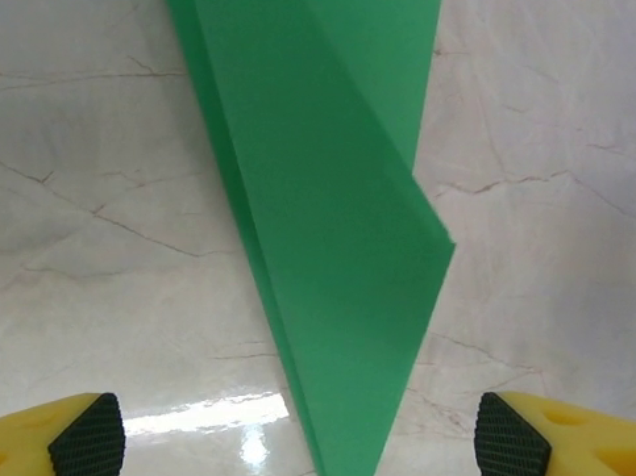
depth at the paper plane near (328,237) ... 167 mm
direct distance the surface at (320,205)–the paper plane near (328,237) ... 11 mm
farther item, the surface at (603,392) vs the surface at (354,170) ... The surface at (603,392)
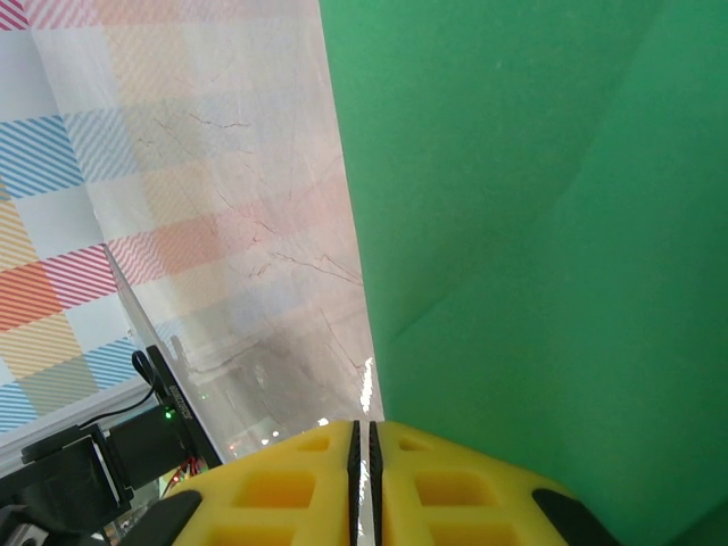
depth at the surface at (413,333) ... 77 mm
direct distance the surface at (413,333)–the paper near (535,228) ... 32 mm
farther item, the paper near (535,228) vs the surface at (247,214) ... The surface at (247,214)
